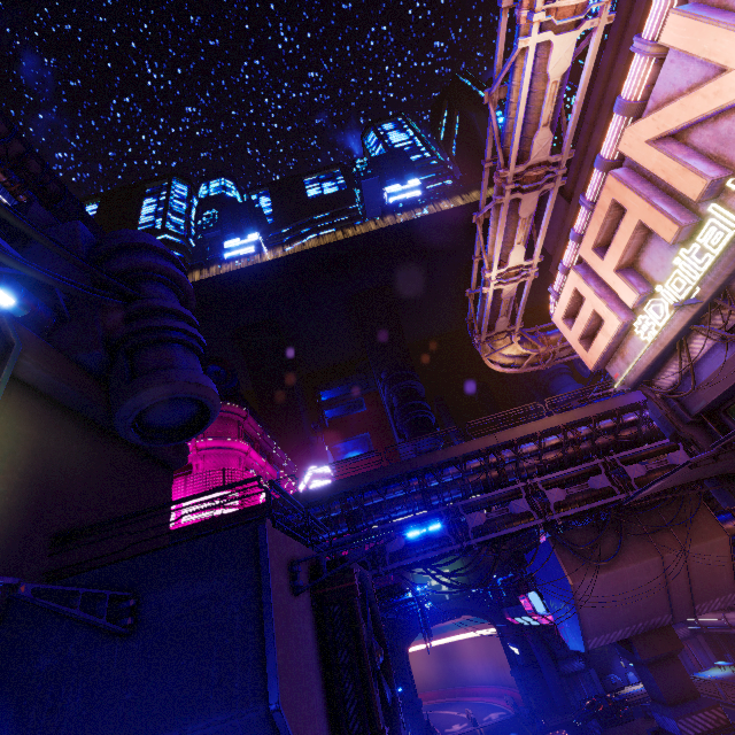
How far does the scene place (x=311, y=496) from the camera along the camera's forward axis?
2195 cm

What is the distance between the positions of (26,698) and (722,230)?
18.2 m

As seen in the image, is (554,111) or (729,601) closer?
(554,111)

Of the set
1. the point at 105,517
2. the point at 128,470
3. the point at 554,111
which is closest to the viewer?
the point at 105,517

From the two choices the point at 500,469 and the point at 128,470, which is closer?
the point at 128,470

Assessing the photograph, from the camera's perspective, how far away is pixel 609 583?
72.7 feet

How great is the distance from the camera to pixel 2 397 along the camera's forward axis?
795cm

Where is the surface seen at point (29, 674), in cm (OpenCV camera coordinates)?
(-569, 517, 619)

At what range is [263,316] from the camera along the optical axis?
2953 inches

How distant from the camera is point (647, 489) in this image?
10898 millimetres

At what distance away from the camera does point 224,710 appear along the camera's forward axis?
554cm

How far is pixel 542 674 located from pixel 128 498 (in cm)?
5367

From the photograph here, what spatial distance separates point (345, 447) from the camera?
73.8m

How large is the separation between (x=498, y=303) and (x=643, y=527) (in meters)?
16.9

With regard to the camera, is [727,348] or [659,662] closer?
[727,348]

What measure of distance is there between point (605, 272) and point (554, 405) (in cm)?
5130

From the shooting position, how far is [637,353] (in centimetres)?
1425

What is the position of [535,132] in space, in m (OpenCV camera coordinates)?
(6.26, -8.74, 13.67)

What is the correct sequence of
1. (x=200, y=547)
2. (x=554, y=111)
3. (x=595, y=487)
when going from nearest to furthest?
(x=200, y=547) < (x=554, y=111) < (x=595, y=487)

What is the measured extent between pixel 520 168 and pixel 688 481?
495 inches

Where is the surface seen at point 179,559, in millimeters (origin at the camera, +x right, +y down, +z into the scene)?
(-3513, 3599, 6875)

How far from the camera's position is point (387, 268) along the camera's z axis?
243 ft

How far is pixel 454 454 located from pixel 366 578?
12.4m
